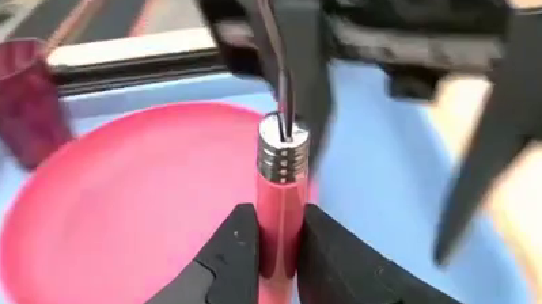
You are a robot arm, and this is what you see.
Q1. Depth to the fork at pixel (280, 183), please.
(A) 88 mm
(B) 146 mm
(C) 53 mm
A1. (A)

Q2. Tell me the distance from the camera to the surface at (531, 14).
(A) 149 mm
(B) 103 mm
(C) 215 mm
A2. (A)

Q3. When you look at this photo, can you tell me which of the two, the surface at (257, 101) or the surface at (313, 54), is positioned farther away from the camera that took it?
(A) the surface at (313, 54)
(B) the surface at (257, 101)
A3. (B)

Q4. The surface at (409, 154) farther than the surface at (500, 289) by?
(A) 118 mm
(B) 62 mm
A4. (A)

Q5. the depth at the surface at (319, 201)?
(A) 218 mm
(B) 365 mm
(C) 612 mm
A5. (B)

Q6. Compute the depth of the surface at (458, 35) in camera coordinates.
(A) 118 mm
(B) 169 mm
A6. (B)

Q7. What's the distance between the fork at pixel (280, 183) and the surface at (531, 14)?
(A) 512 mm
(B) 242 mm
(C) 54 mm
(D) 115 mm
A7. (D)

